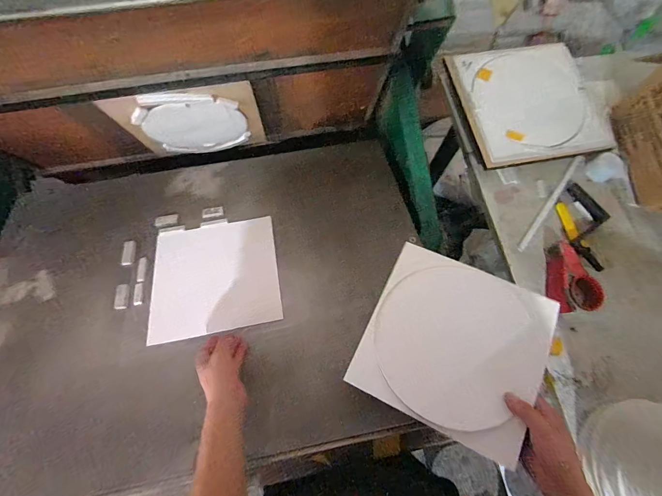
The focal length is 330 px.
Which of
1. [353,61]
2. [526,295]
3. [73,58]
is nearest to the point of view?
[526,295]

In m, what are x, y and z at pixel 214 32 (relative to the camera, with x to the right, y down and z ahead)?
(-0.217, -0.402, 0.614)

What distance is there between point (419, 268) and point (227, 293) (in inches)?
15.23

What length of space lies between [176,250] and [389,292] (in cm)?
48.0

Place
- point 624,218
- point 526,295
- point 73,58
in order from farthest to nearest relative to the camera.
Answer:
point 624,218, point 73,58, point 526,295

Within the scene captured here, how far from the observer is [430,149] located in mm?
1618

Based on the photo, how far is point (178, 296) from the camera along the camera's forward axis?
0.671m

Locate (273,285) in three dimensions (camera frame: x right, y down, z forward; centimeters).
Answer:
(-11.8, 7.7, 68.0)

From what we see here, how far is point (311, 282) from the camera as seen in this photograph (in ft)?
2.263

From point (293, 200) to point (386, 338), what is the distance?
0.410 meters

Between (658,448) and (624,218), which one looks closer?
(658,448)

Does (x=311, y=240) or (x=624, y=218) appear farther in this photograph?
(x=624, y=218)

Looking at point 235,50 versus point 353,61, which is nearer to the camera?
point 235,50

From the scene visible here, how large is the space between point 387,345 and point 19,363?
2.129 feet

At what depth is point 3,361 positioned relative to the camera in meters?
0.588

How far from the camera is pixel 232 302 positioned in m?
0.666

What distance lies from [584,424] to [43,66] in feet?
4.122

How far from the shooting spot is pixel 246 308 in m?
0.656

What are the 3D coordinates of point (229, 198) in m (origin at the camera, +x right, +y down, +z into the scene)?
(-0.248, -0.120, 0.803)

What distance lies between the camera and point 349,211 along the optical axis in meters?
0.762

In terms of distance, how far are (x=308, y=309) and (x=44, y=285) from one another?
0.562m

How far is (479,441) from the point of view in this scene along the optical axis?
1.528 ft

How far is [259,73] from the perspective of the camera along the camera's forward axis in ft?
2.286
